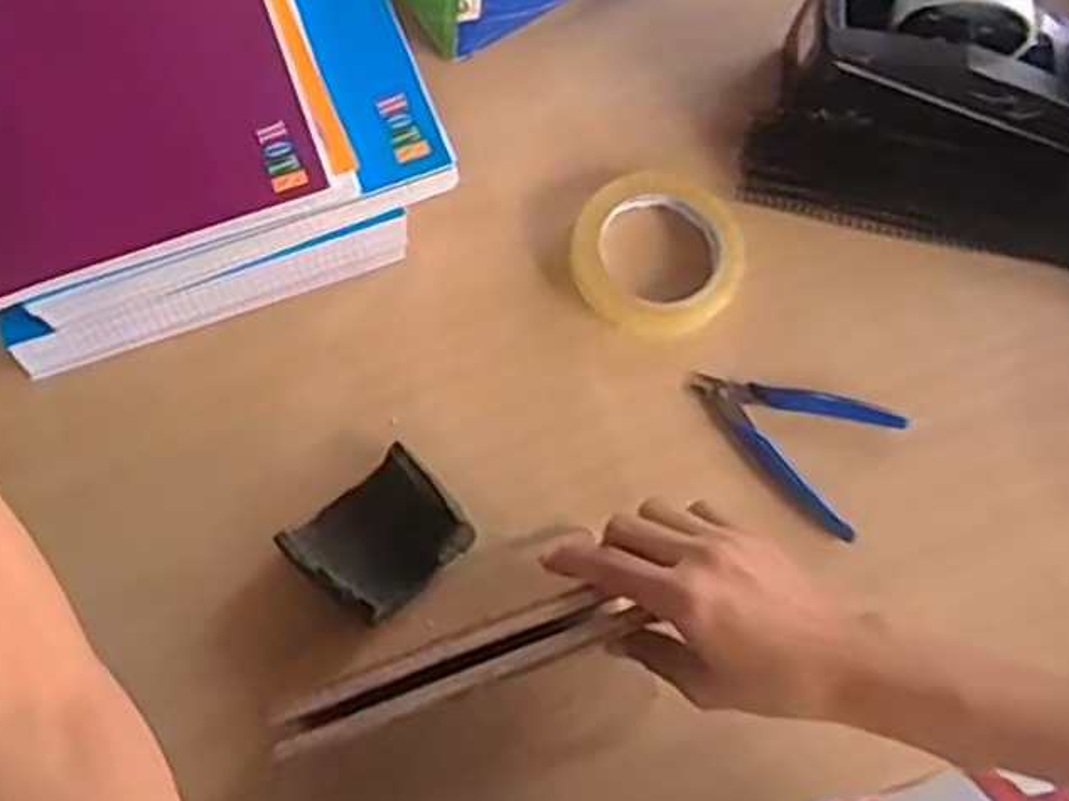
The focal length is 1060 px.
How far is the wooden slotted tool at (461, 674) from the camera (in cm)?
50.7
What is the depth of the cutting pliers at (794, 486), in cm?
63.5
